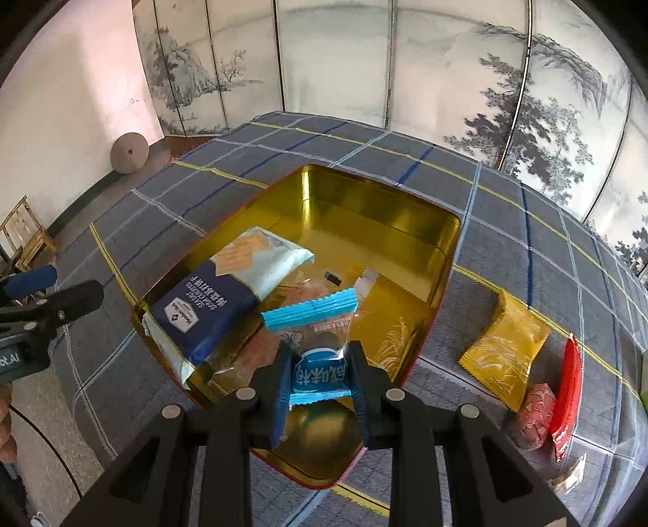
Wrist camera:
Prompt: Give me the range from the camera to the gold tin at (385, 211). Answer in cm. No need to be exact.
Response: 25

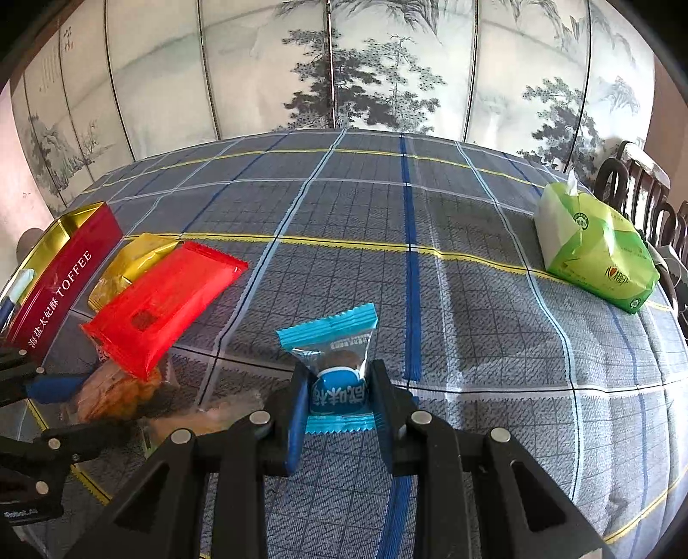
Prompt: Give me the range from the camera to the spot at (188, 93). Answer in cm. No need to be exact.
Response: 69

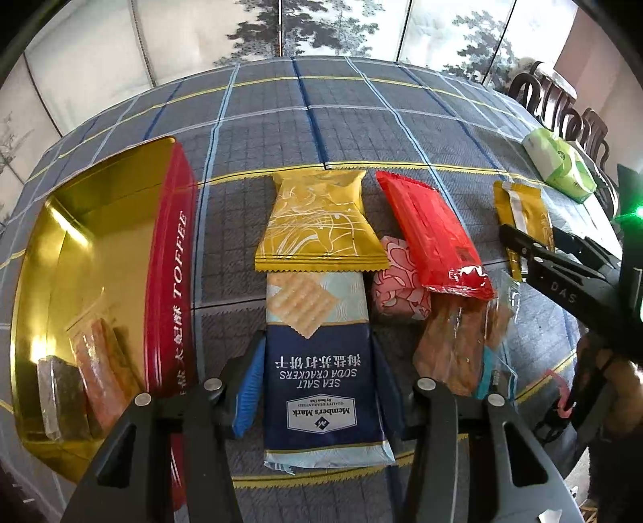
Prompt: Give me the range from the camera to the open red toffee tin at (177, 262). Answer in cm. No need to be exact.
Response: 13

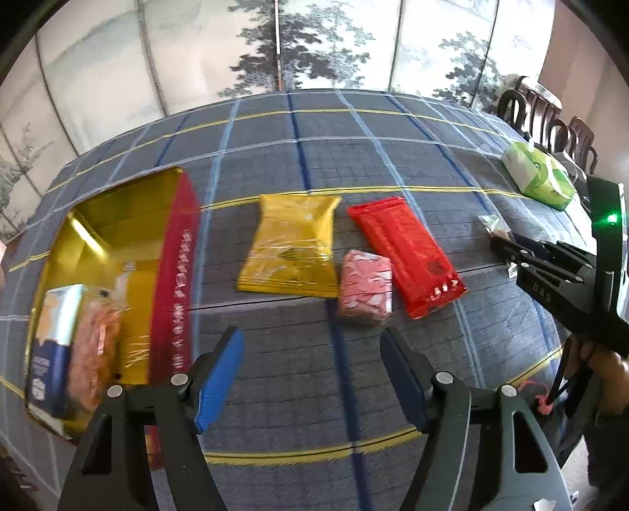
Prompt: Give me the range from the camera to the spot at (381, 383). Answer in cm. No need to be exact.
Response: 14

